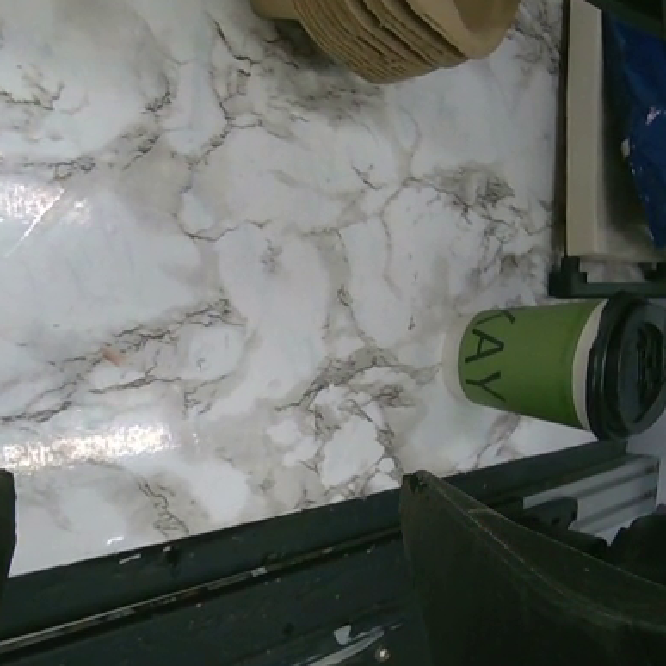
(1) Lateral offset direction of the black lid relative to the TCP: left or right?
Solution: right
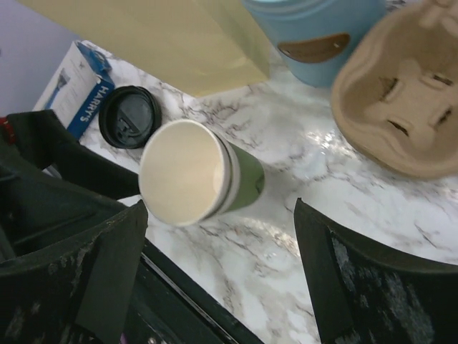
(2) Lateral offset direction of the lid at (131, 114) relative to the TCP: left or right?
Solution: left
